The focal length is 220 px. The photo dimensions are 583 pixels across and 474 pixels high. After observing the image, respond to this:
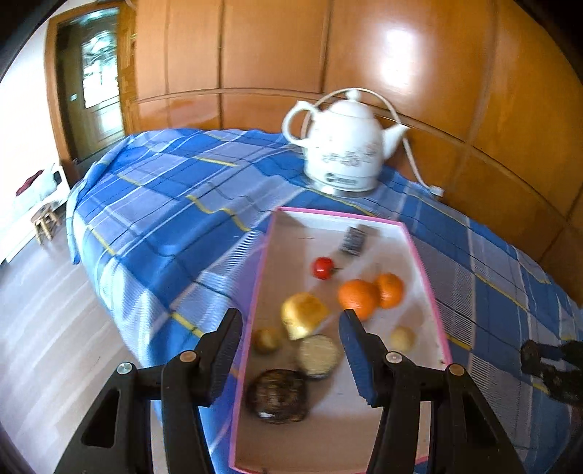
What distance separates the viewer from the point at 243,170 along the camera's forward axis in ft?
1.38

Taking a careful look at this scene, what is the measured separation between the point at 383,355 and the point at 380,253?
238 millimetres

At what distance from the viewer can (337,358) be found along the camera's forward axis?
0.16 metres

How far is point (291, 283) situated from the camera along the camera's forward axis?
24.9cm

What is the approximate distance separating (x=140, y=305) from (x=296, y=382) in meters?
0.18

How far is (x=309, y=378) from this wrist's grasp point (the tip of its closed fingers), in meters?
0.08

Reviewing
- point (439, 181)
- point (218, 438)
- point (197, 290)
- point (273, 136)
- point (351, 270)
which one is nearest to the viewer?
point (218, 438)

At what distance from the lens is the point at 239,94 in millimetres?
587

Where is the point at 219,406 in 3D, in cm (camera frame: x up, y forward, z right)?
(-12.2, 14.3, -5.6)

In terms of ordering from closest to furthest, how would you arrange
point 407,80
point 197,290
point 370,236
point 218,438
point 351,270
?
point 218,438
point 197,290
point 351,270
point 370,236
point 407,80

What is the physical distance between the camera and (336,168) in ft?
1.20

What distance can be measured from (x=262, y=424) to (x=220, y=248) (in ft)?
0.69

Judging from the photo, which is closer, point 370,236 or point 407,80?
point 370,236

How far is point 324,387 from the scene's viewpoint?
0.555 ft

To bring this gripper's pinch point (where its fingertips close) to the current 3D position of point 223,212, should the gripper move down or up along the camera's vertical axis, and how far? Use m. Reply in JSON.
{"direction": "up", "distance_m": 0.095}

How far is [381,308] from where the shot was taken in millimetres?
231

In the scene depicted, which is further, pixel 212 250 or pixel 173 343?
pixel 212 250

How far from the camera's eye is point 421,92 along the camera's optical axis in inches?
13.36

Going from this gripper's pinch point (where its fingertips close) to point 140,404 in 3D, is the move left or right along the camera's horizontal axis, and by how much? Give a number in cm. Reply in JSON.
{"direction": "left", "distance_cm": 5.1}

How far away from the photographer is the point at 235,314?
106 millimetres

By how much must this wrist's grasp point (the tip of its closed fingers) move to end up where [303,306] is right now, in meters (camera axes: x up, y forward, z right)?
(-0.012, 0.066, 0.013)

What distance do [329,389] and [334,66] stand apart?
0.64 metres

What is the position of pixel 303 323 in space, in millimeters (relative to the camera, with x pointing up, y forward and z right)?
(-60, 187, 12)

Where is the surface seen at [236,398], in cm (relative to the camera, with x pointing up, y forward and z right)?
(-10.4, 13.4, -3.8)

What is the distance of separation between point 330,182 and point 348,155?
64mm

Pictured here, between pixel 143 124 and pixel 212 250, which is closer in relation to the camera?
pixel 212 250

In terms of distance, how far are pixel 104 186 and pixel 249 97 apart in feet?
1.67
